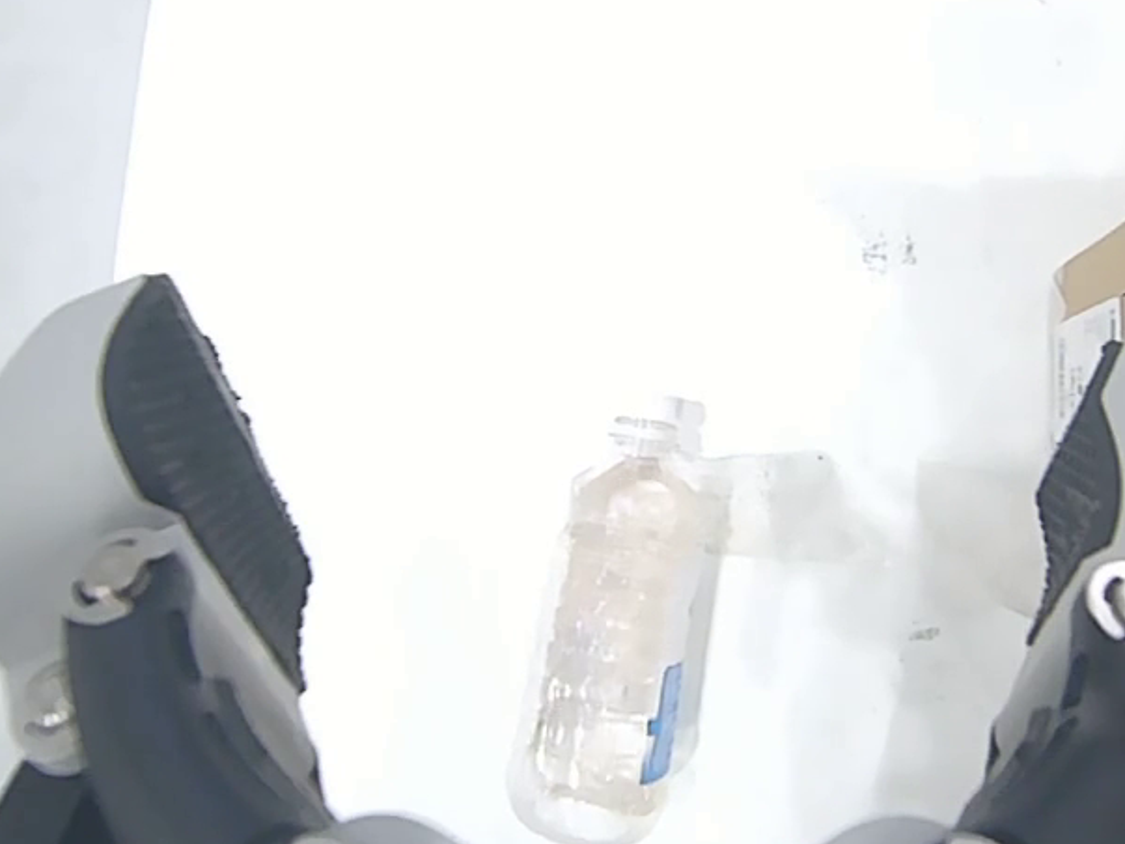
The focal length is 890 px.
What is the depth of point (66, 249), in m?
1.206
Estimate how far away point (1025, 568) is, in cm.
37.8
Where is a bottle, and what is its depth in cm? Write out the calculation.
Position in the image: (611, 680)
Edge pixels: (553, 605), (693, 636)
Apparent size = √((693 − 553)² + (636 − 605)²) = 143 px
Real size ≈ 6.6 cm
Depth = focal length × real size ÷ apparent size = 890 × 6.6 ÷ 143 = 41.1 cm
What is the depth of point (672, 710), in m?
0.391
